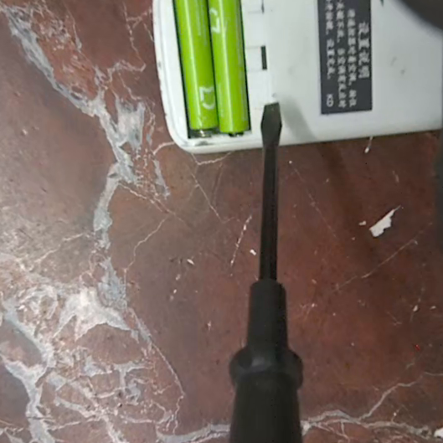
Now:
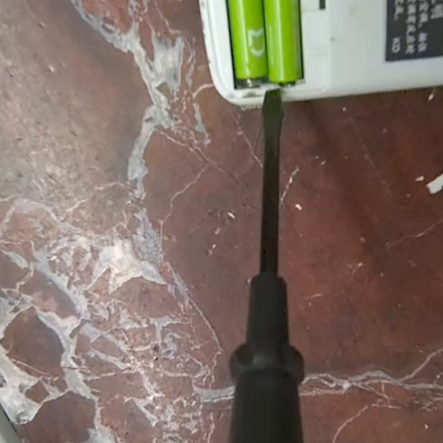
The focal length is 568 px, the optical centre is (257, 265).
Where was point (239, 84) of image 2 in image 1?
[192, 134]
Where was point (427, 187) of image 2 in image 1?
[370, 230]
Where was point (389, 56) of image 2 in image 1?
[325, 110]
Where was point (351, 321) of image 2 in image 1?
[307, 361]
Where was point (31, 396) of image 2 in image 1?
out of view
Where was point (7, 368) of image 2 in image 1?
out of view
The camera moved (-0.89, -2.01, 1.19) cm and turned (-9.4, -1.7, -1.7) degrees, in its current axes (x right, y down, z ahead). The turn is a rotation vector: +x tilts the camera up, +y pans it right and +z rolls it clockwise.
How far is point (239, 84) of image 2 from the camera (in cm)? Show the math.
Same point in image 1: (192, 134)
Lens distortion: small, but non-square pixels can throw off triangulation
Depth ≈ 16.7 cm
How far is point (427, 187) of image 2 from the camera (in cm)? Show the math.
Same point in image 1: (370, 230)
Lens distortion: small, but non-square pixels can throw off triangulation
Depth ≈ 19.5 cm
